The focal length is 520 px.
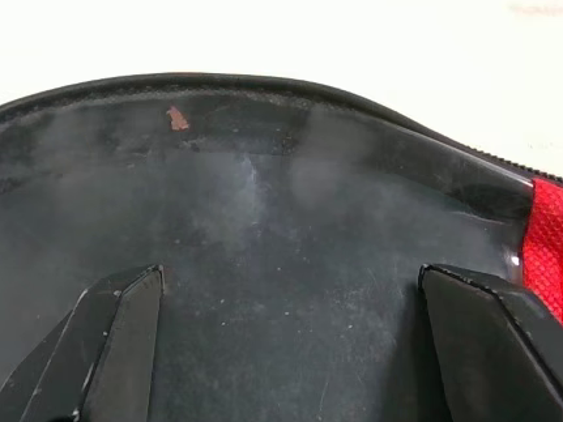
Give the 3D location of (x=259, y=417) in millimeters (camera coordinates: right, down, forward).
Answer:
(-4, 38, 92)

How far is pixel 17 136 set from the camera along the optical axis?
124 millimetres

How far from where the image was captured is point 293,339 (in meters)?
0.102

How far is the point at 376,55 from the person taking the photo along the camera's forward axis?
0.167 metres

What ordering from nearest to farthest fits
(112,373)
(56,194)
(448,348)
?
(112,373) → (448,348) → (56,194)

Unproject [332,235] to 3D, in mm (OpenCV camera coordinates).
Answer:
(11, 6, 115)

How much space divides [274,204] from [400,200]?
0.029 m

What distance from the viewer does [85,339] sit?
0.067 metres

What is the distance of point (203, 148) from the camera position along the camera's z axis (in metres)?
0.128

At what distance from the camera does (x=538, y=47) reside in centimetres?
17.2

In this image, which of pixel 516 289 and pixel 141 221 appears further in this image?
pixel 141 221

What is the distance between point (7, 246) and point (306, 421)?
2.96 inches

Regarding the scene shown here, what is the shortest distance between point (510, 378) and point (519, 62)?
0.127 meters

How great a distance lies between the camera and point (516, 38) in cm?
17.5

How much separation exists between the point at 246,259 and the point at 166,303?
0.020 metres

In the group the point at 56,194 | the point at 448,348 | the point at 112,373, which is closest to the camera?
the point at 112,373

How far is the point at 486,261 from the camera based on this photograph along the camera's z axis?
4.36 inches

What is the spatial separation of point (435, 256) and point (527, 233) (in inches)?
0.76

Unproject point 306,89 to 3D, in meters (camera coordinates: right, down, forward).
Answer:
(0.006, -0.030, 0.130)

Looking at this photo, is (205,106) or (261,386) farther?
(205,106)

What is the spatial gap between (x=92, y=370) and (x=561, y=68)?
0.164 m

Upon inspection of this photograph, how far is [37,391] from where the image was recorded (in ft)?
0.196

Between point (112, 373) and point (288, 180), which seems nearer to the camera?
point (112, 373)
